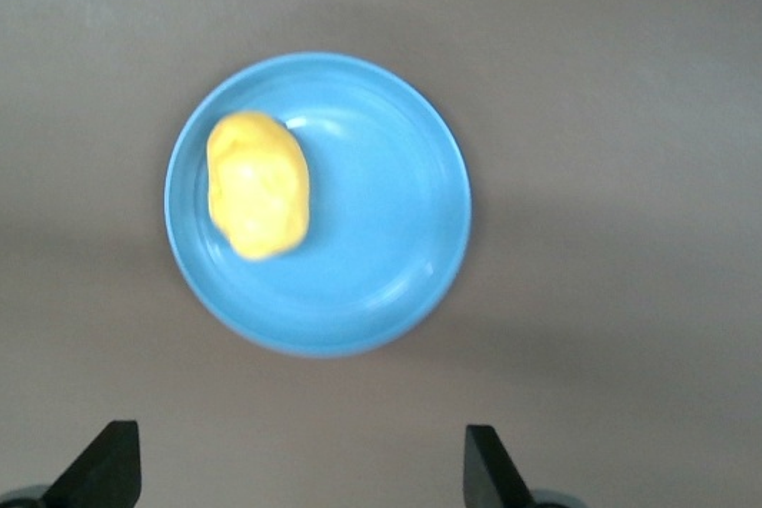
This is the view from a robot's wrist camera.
Stitching this image onto the right end of a panorama, would the yellow potato at pixel (256, 160) sit nearer the stitch line than the far edge? Yes
Holding which one near the lens would still let the robot see more of the scene, the plate at pixel (379, 255) or the yellow potato at pixel (256, 160)? The yellow potato
Would someone be mistaken to describe the plate at pixel (379, 255) as smaller than the yellow potato at pixel (256, 160)? Yes
